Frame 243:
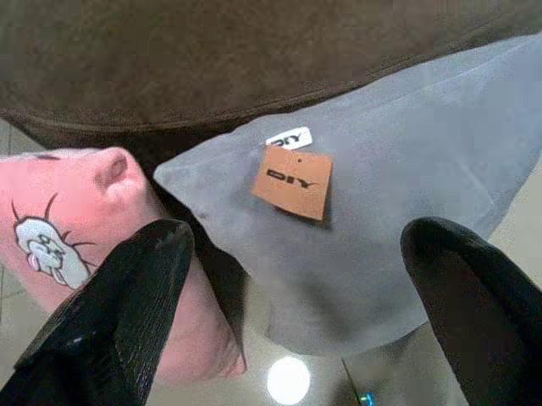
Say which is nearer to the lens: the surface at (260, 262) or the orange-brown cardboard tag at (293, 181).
The orange-brown cardboard tag at (293, 181)
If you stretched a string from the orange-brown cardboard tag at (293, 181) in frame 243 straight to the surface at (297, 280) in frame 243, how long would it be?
86 millimetres
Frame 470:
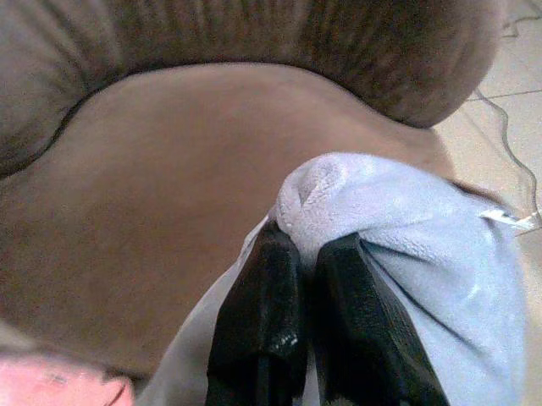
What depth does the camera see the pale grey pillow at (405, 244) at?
92 millimetres
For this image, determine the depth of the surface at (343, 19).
602 millimetres
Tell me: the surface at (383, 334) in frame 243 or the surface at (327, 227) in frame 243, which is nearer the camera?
The surface at (327, 227) in frame 243
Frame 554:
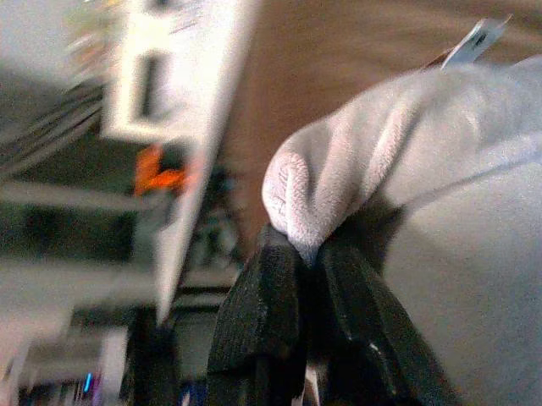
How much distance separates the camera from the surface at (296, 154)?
83 millimetres
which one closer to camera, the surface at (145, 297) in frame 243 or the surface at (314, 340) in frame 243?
The surface at (145, 297) in frame 243
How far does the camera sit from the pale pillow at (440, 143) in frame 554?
92 millimetres
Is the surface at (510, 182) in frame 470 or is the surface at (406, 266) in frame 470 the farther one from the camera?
The surface at (510, 182) in frame 470
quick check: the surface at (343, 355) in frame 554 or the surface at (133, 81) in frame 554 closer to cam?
The surface at (343, 355) in frame 554
